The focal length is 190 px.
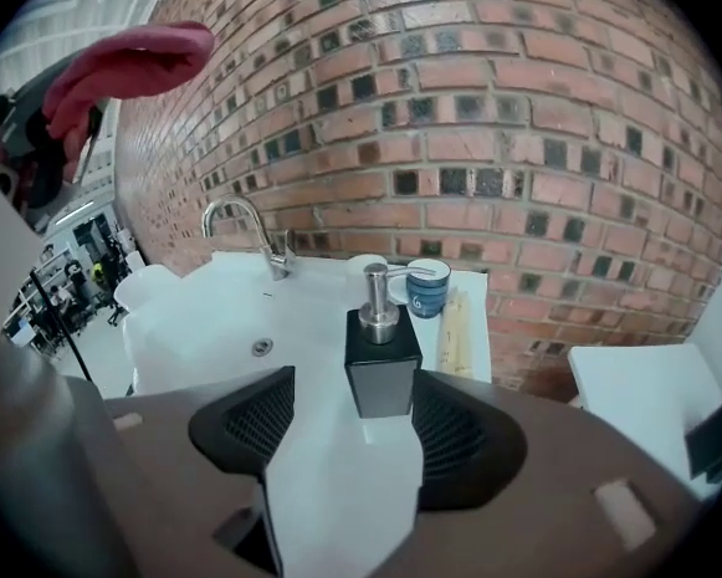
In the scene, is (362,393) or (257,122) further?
(257,122)

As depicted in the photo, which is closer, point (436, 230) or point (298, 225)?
point (436, 230)

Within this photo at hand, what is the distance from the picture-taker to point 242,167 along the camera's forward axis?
429mm

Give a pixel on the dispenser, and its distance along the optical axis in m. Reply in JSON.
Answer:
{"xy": [380, 357], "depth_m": 0.146}

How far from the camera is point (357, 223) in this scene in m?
0.405

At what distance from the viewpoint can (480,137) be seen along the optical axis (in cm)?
22.2

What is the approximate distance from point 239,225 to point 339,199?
1.442ft

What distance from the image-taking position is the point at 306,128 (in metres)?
0.313

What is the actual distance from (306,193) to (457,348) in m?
0.445

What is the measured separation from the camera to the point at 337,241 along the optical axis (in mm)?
457

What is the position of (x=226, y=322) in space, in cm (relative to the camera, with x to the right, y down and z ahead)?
(-38.7, 10.2, 46.9)

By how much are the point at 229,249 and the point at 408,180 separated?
0.763m

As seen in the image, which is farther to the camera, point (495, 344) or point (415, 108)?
point (495, 344)

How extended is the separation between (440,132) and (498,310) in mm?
383

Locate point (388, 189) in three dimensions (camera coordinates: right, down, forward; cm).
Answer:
(5.5, -19.3, 33.6)

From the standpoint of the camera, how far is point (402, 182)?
0.318 meters

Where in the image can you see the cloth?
[133, 61]

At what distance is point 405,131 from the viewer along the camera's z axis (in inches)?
10.28

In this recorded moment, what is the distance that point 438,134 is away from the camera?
0.246m
